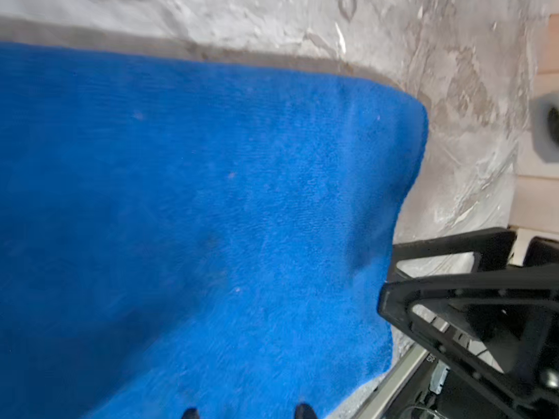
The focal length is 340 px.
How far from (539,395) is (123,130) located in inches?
7.06

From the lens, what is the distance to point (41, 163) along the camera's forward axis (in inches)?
3.00

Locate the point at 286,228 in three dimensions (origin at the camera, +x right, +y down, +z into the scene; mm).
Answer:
(2, 8, 144)

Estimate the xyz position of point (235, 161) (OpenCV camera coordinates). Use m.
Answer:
(-0.016, -0.015, 0.119)

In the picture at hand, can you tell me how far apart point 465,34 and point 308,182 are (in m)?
0.201

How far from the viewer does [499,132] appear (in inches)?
15.49

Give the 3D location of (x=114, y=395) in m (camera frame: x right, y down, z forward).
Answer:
(-0.051, 0.053, 0.098)

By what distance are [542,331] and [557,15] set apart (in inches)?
19.84

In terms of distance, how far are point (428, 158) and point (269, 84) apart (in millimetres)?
179

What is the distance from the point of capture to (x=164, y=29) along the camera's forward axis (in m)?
0.101

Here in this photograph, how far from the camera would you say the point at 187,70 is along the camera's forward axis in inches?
4.02

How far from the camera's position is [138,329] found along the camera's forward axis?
10.1 cm

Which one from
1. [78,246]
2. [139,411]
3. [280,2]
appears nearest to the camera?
[78,246]

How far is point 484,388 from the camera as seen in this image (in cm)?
15.5

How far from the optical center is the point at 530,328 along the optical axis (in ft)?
0.512

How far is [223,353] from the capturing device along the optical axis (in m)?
0.129

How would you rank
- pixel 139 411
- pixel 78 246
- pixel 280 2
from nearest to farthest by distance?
1. pixel 78 246
2. pixel 139 411
3. pixel 280 2

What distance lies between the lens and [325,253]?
168 millimetres

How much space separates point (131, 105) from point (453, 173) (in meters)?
0.289

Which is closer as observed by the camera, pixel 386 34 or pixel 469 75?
pixel 386 34

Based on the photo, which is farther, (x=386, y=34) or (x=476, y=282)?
(x=386, y=34)

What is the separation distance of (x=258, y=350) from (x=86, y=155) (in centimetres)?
10.1

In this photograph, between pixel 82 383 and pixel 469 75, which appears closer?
pixel 82 383
